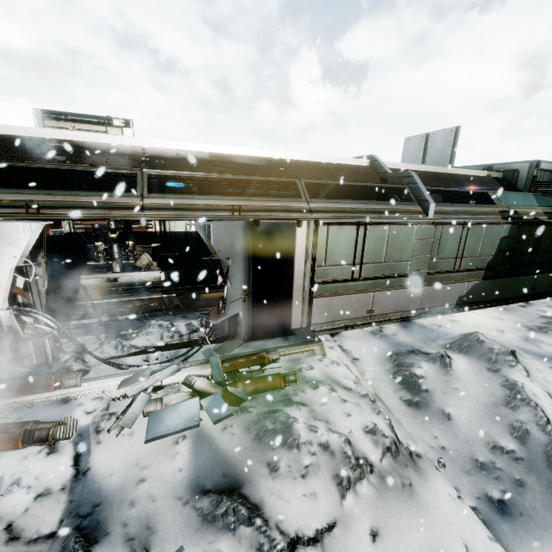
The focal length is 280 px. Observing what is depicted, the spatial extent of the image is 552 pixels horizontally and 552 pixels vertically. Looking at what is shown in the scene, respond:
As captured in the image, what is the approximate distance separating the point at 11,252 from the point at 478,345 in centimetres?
883

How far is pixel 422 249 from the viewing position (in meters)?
7.53

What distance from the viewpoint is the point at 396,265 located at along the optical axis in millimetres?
7355

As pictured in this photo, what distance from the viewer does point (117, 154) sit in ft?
21.7

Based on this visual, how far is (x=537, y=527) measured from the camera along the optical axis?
3.65 meters

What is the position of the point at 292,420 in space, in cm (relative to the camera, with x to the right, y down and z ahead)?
(24, 206, 394)

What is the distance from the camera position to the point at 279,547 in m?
2.73

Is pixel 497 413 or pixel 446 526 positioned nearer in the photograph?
pixel 446 526

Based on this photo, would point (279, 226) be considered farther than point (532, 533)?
Yes

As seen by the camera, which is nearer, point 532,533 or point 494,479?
point 532,533

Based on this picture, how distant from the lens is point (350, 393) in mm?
4789

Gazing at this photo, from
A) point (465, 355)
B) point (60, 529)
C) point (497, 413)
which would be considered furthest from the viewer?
point (465, 355)

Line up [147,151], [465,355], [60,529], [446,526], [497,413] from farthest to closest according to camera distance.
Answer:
1. [147,151]
2. [465,355]
3. [497,413]
4. [446,526]
5. [60,529]

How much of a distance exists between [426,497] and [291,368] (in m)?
2.82

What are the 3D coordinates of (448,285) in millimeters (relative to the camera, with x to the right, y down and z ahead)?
(5177, 298, 8305)

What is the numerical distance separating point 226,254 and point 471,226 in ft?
23.6

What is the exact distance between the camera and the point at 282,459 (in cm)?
362

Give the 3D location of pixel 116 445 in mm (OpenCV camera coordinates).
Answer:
(-2320, 2471, 4023)

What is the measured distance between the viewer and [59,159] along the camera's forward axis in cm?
607

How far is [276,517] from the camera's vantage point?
3020 mm

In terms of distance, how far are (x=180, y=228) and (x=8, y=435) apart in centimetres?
1044

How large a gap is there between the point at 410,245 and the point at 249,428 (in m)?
5.97

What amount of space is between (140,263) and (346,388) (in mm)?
10574
